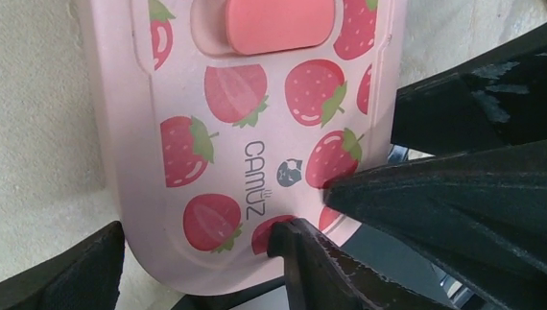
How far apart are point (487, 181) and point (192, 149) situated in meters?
0.082

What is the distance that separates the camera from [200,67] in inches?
4.43

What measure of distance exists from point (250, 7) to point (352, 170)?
0.072 meters

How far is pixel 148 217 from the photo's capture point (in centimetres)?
12.0

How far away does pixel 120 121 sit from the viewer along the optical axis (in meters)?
0.107

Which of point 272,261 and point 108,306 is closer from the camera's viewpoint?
point 108,306

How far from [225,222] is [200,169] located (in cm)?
2.2

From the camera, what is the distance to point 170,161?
0.117 m

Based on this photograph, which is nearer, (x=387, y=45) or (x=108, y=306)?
(x=108, y=306)

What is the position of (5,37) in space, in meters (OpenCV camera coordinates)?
(-0.089, -0.039, 0.127)

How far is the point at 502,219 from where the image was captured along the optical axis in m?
0.126

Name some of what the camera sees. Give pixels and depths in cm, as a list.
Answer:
- strawberry lid (249, 106): 12.4 cm

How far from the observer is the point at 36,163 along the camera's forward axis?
14.4cm

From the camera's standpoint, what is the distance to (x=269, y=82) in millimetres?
125

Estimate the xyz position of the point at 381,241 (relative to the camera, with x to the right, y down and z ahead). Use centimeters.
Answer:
(5.5, 4.5, 22.1)

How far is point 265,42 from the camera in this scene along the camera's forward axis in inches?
4.63

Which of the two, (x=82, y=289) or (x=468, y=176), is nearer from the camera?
(x=82, y=289)

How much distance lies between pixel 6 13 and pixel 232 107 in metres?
0.081
